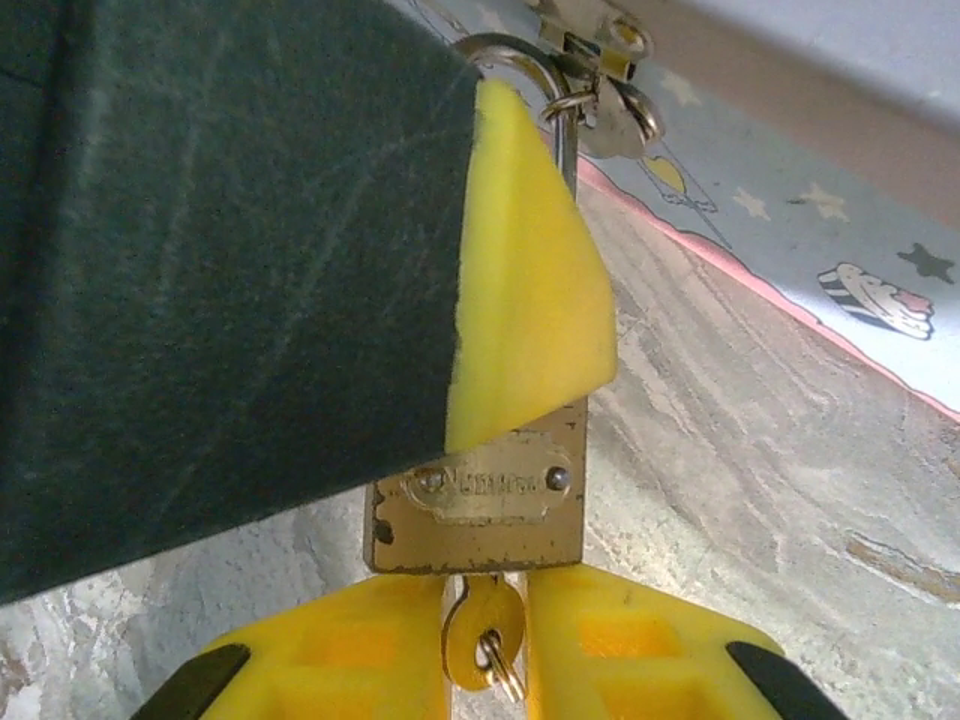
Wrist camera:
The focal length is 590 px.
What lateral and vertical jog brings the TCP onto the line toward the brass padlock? left: 0.2 centimeters, up: 2.4 centimeters
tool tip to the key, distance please 1.7 centimeters
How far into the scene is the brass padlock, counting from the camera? 7.4 centimeters
